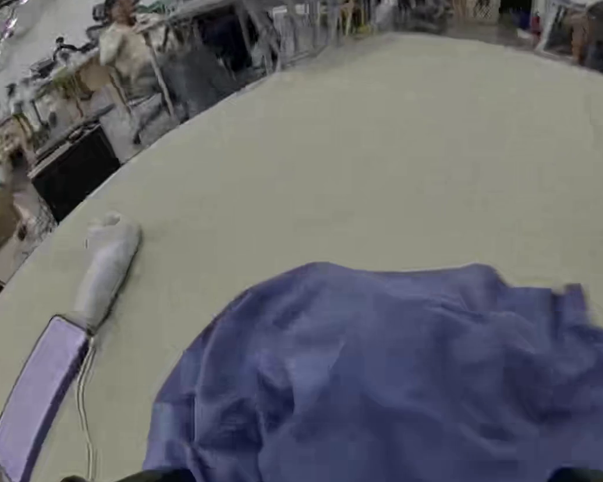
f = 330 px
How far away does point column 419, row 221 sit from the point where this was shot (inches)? 11.1
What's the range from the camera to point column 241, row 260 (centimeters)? 29.2
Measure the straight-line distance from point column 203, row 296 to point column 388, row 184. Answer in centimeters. 20.7
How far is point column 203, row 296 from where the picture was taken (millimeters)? 272
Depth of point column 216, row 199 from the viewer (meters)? 0.379
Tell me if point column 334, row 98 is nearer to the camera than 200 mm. No.
